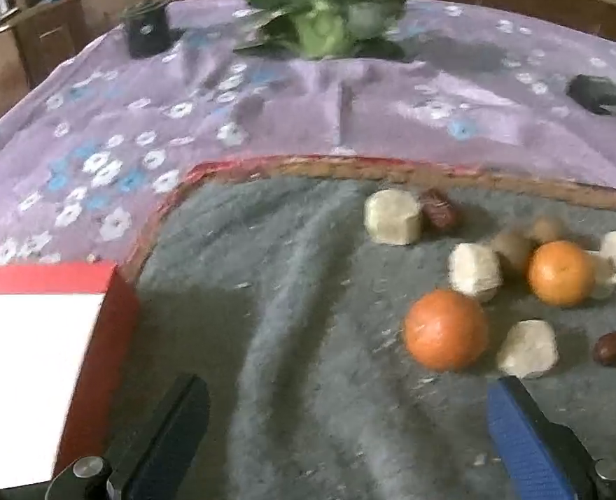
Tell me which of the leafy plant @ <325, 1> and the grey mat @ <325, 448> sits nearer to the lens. the grey mat
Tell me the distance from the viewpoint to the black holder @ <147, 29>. 44.6 cm
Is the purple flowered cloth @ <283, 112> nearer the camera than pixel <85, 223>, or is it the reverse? pixel <85, 223>
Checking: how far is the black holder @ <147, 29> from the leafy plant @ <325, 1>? 22.8 cm
